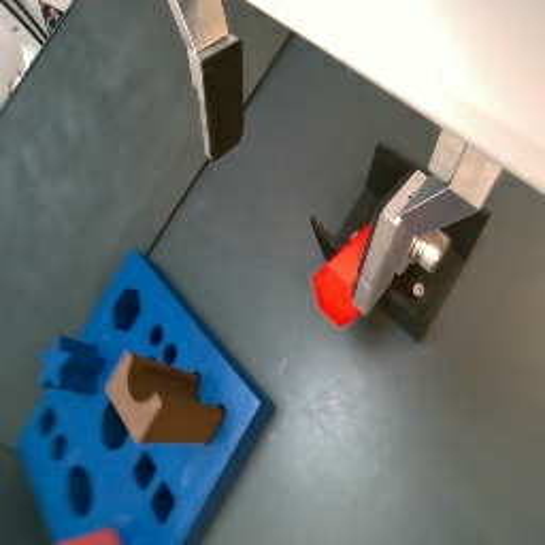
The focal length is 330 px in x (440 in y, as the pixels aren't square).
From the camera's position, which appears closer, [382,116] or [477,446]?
[477,446]

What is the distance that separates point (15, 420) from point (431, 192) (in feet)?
1.81

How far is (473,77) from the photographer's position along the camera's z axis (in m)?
0.06

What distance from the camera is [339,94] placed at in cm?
43.0

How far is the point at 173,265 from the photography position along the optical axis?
455 millimetres

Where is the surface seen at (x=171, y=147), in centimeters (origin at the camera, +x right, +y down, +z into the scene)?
(-12.9, -13.0, 45.5)

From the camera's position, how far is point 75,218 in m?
0.43

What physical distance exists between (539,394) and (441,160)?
0.924 feet

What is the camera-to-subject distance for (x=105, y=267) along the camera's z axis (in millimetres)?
454

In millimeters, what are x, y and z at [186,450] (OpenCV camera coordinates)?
(-79, 130, 328)

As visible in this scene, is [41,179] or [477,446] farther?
[41,179]

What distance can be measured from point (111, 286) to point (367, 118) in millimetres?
354

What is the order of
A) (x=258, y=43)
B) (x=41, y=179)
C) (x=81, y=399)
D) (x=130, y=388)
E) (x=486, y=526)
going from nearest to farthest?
(x=130, y=388) < (x=486, y=526) < (x=81, y=399) < (x=41, y=179) < (x=258, y=43)

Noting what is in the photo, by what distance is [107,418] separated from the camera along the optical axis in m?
0.38

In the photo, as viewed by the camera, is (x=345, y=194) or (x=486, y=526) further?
(x=345, y=194)

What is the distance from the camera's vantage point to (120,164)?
1.441 ft

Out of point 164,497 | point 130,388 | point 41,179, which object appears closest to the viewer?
point 130,388

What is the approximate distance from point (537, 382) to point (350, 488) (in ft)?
0.58

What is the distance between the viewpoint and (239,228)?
0.43 meters

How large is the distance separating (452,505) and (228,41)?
0.32m

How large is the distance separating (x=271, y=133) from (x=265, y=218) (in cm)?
9.6

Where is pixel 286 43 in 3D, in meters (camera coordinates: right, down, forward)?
(0.030, -0.253, 0.484)

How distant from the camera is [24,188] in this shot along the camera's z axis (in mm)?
411
